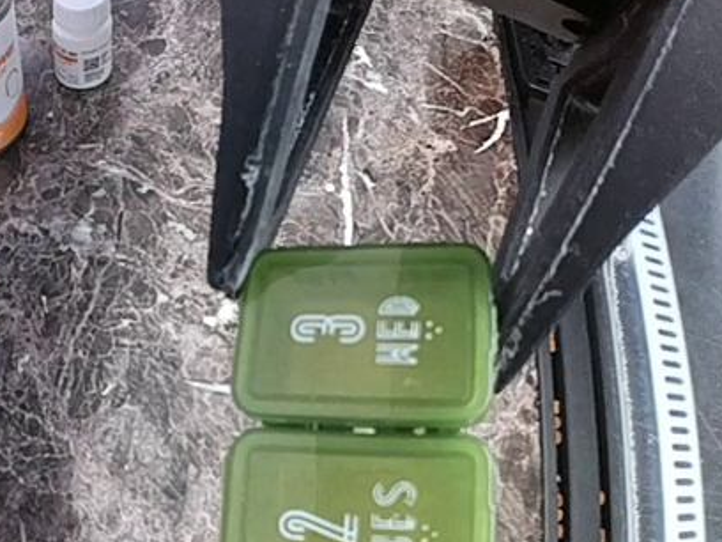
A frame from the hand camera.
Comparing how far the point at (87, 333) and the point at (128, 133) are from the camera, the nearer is the point at (87, 333).
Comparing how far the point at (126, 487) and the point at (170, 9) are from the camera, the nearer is the point at (126, 487).
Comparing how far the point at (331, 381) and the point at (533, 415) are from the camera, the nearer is the point at (331, 381).
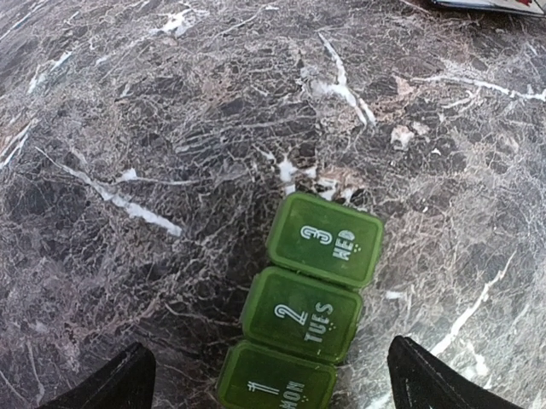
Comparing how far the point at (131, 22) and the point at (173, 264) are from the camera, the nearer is the point at (173, 264).
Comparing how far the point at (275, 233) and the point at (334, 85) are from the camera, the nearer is the point at (275, 233).
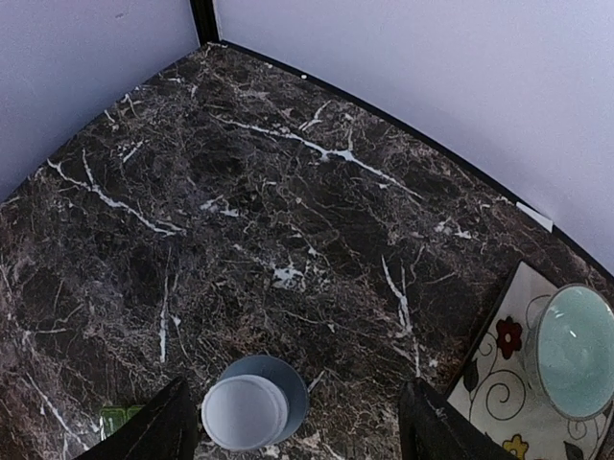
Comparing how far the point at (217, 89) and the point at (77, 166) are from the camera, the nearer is the point at (77, 166).
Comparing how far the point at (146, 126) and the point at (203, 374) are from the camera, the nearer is the point at (203, 374).
